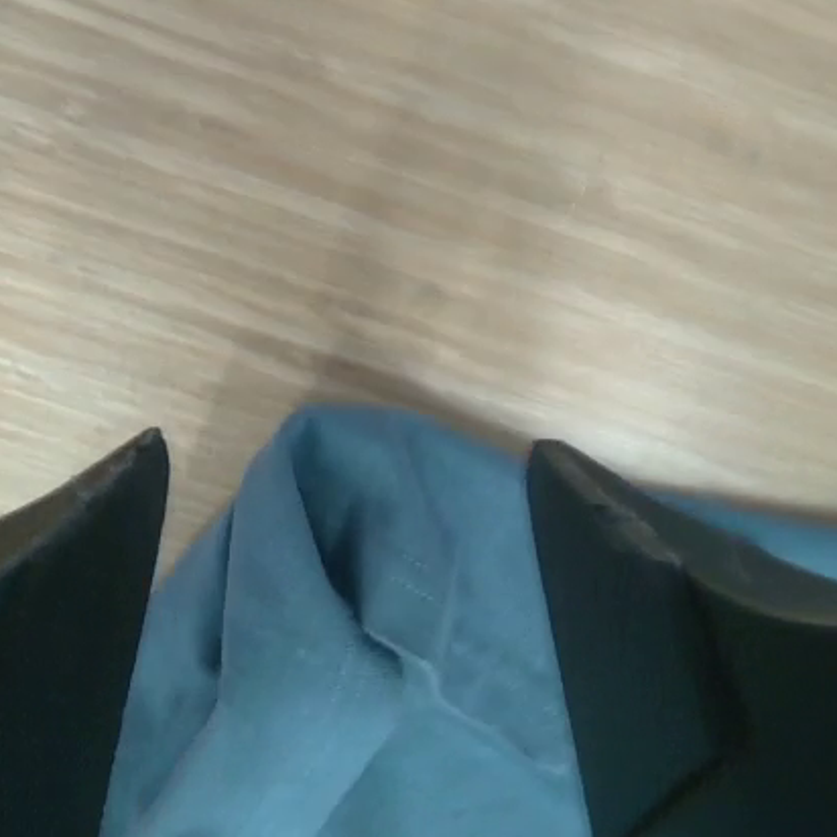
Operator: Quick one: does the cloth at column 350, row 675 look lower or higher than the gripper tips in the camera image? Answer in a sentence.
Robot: The cloth at column 350, row 675 is lower in the camera image.
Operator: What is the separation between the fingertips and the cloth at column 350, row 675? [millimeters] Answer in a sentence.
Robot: The cloth is located 70 millimeters from the end effector's fingertips.
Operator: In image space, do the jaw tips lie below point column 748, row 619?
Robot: No.
